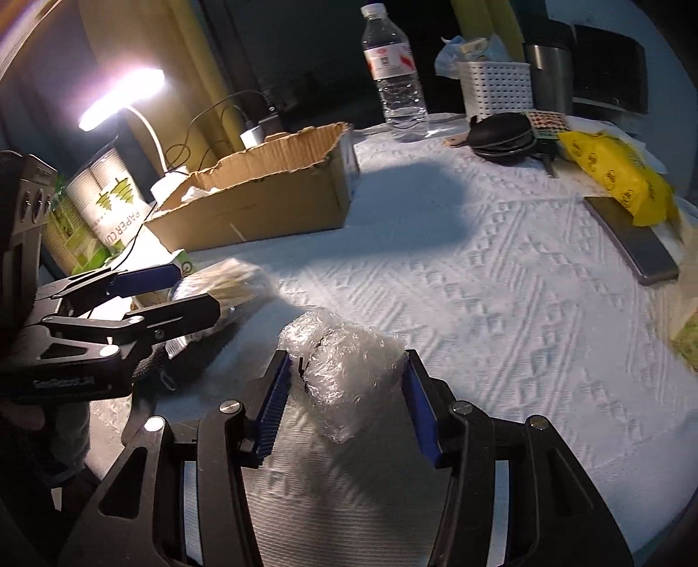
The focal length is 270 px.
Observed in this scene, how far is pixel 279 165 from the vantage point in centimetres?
31.6

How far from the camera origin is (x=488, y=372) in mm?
115

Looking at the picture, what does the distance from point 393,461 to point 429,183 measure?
243 millimetres

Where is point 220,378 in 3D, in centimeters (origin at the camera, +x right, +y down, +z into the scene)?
(-8.4, 6.3, 16.0)

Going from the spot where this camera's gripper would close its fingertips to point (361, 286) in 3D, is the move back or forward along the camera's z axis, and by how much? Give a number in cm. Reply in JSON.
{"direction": "forward", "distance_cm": 5.2}

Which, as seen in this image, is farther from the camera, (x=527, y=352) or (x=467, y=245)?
(x=467, y=245)

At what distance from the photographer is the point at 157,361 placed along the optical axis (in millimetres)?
150

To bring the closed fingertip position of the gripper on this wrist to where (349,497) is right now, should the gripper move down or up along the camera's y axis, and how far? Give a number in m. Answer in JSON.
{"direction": "down", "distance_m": 0.060}

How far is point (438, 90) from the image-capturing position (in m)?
0.410

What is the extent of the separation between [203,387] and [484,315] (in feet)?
0.608

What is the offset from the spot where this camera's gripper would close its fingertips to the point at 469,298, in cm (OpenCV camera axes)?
(7.3, -2.9, 1.9)

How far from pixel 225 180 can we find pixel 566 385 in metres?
0.432

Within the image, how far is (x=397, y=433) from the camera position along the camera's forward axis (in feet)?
0.362

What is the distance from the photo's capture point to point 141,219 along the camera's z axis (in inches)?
17.56

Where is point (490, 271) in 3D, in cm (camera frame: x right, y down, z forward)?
(9.4, -0.8, 15.5)

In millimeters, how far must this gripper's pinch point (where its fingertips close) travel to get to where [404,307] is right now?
51

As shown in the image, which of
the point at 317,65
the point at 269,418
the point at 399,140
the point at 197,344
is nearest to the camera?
the point at 269,418

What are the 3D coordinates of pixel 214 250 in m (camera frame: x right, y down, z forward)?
(-0.152, -0.041, 0.286)

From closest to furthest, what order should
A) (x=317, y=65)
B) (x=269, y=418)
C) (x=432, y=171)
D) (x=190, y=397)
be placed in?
1. (x=269, y=418)
2. (x=190, y=397)
3. (x=432, y=171)
4. (x=317, y=65)

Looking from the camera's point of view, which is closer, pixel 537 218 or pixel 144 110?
pixel 537 218

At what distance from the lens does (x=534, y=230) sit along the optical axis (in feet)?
0.540

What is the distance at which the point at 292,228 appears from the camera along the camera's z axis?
0.244m

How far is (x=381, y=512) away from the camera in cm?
8.5

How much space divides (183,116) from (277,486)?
2.440 feet

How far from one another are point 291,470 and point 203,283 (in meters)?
0.134

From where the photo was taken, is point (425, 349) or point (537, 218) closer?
point (425, 349)

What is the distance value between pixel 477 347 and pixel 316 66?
2.813 feet
